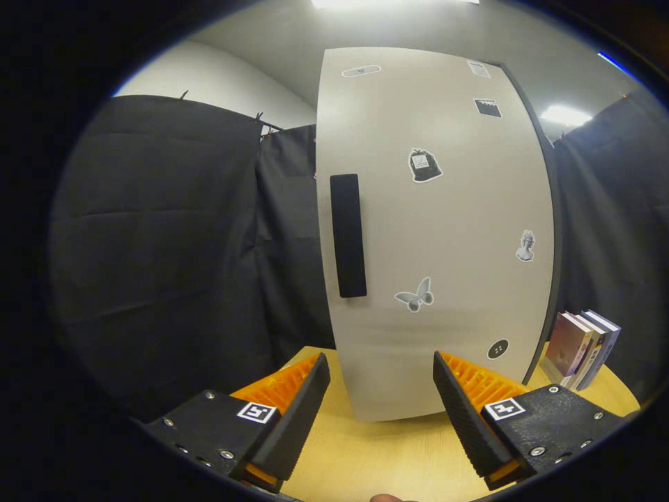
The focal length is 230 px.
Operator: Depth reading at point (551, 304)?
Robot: Looks like 211 millimetres.
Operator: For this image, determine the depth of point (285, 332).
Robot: It's roughly 986 millimetres from the lens.
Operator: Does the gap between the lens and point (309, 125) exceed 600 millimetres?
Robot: yes
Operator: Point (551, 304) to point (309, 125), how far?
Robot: Roughly 1509 millimetres.
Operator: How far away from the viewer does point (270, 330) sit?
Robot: It's 997 millimetres away.
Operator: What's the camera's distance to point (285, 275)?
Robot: Looks like 1007 millimetres.
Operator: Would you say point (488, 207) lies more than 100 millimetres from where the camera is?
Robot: yes
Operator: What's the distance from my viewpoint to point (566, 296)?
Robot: Estimated at 656 millimetres.
